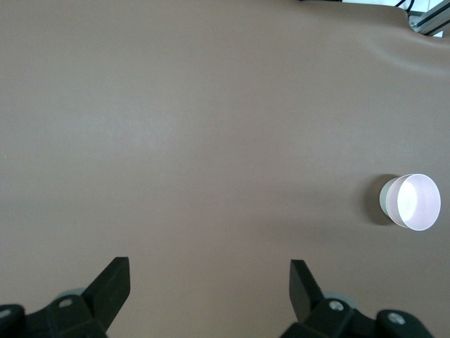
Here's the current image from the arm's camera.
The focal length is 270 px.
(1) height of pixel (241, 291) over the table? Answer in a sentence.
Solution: Its height is 0.0 cm.
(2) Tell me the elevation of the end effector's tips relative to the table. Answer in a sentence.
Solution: The tips are 45.3 cm up.
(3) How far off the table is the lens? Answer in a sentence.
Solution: It's 61.4 cm up.
